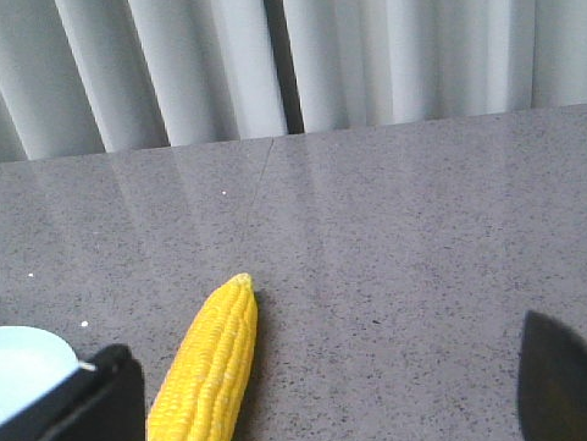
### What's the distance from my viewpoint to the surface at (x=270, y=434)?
36.7 cm

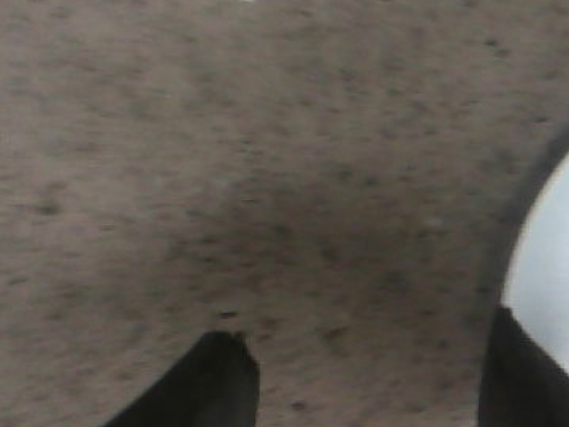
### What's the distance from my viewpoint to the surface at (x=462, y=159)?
22.8 cm

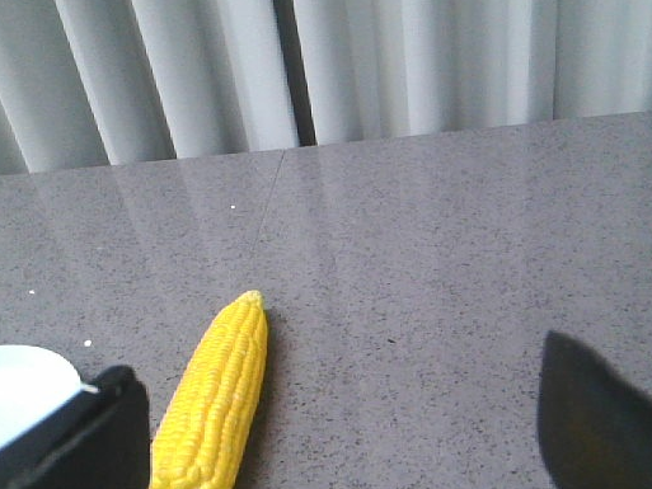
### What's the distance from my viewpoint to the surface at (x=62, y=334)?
50.1 cm

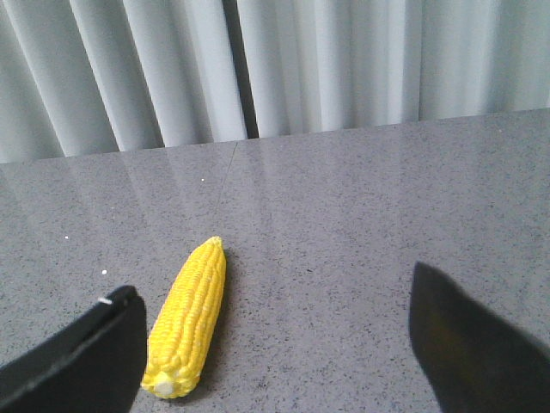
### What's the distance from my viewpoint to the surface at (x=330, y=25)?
65.5 cm

